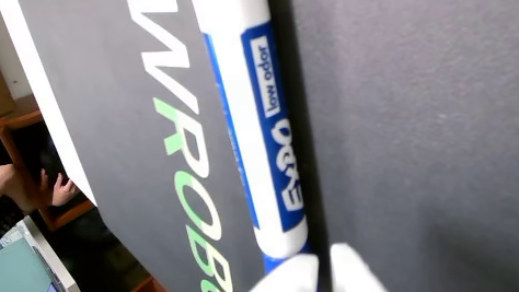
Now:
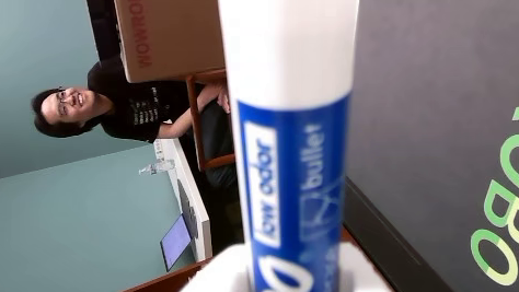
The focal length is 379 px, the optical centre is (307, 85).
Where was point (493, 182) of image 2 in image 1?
[187, 227]
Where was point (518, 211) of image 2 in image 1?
[213, 258]
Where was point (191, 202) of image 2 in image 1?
[52, 269]
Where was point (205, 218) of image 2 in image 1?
[70, 282]
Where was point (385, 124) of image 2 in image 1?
[104, 171]
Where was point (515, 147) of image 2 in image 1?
[182, 186]
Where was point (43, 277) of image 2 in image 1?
out of view
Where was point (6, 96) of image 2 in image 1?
out of view
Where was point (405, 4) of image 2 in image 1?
[52, 25]
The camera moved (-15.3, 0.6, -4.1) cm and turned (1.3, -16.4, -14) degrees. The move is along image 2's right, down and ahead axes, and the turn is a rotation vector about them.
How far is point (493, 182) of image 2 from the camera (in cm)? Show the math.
In image 1: (187, 227)
Lens distortion: small
With the camera's turn undone = (187, 227) rotated by (-1.3, 16.4, 14) degrees = (268, 209)
Disparity in x = 268 - 493 = -225 px
Pixels from centre = 268 - 307 = -39 px
Depth = (focal length × move right - pixels from centre × move ahead) / disparity = (379 × (-15.3) - (-39) × (-4.1)) / (-225) = (-5798.7 - 159.9) / (-225) = -5958.6 / (-225) = 26.5 cm
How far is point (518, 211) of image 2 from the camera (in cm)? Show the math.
In image 1: (213, 258)
Lens distortion: small
With the camera's turn undone = (213, 258) rotated by (-1.3, 16.4, 14) degrees = (283, 247)
Disparity in x = 283 - 518 = -235 px
Pixels from centre = 283 - 307 = -24 px
Depth = (focal length × move right - pixels from centre × move ahead) / disparity = (379 × (-15.3) - (-24) × (-4.1)) / (-235) = (-5798.7 - 98.4) / (-235) = -5897.1 / (-235) = 25.1 cm
